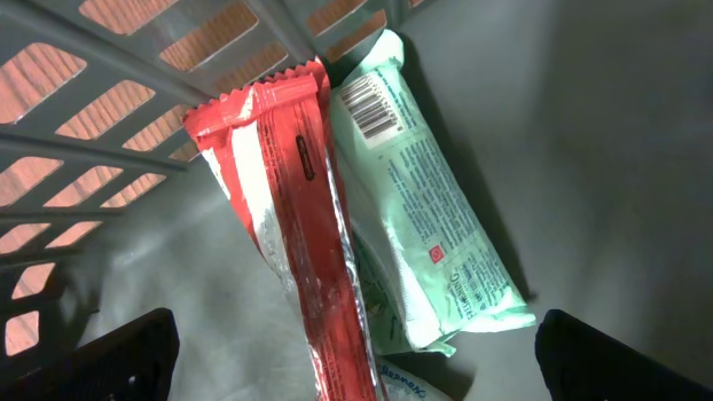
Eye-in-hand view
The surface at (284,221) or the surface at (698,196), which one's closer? surface at (284,221)
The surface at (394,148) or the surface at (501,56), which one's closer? surface at (394,148)
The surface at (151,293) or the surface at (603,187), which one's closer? surface at (603,187)
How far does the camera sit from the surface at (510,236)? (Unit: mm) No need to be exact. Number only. 161
